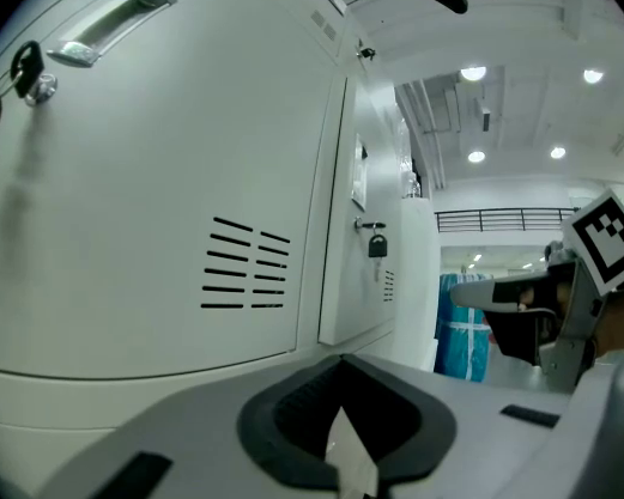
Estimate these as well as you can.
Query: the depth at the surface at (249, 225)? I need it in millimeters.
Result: 134 mm
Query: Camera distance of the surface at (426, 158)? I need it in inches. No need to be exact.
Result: 181 in
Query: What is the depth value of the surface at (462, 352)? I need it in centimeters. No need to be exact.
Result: 95 cm
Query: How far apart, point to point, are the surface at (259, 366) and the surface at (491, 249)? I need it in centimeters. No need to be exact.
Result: 703 cm
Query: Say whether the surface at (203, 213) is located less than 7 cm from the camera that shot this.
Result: No
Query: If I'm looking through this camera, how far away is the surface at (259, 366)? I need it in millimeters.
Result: 127 mm
